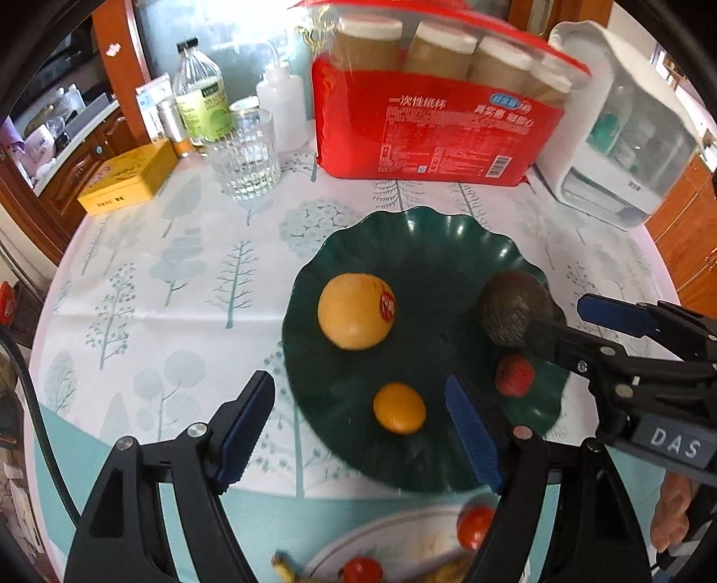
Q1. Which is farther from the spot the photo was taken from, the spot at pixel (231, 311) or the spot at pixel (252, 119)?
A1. The spot at pixel (252, 119) is the more distant one.

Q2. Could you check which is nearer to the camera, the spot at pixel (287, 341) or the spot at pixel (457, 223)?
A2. Should be the spot at pixel (287, 341).

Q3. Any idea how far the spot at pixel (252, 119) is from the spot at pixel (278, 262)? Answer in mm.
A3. approx 223 mm

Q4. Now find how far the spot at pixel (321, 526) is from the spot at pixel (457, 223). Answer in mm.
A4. Straight line: 286 mm.

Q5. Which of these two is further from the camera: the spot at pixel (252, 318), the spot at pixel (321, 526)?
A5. The spot at pixel (252, 318) sits farther back.

